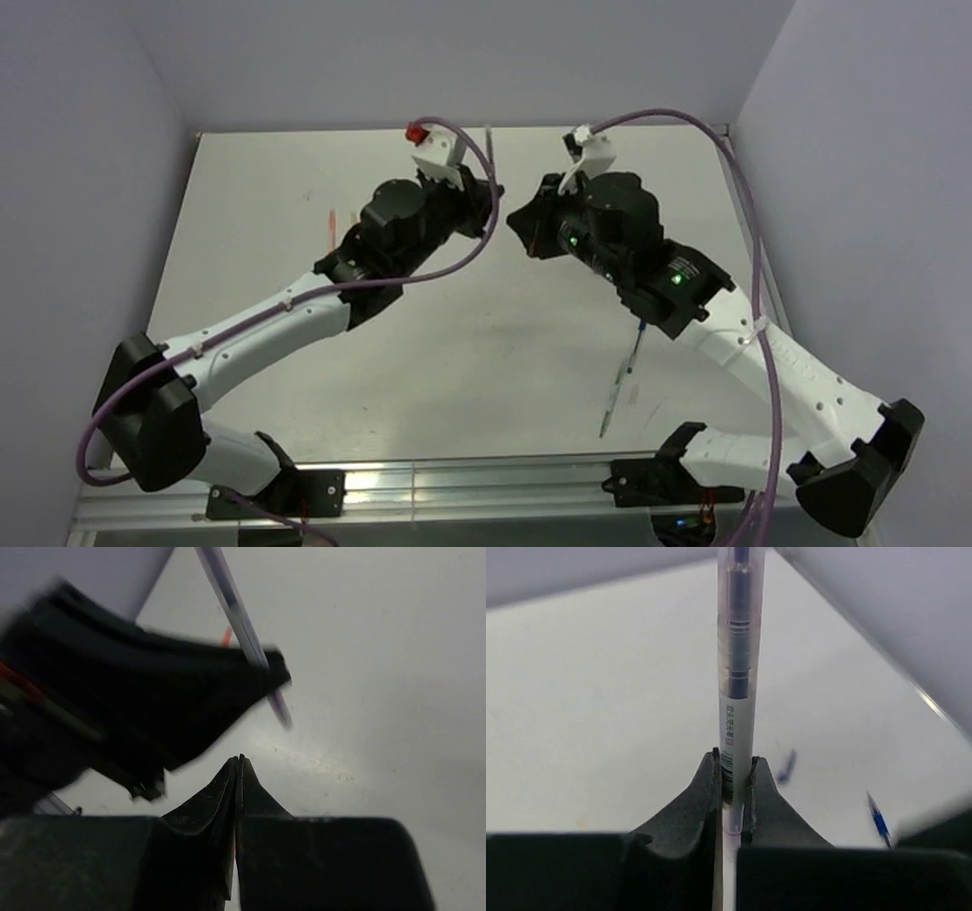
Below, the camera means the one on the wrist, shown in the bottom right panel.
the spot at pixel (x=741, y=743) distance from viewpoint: 119mm
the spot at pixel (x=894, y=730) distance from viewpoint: 570mm
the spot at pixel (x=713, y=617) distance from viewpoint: 605mm
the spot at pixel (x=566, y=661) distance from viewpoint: 504mm
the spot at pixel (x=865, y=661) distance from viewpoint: 633mm
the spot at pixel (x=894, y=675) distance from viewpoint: 633mm
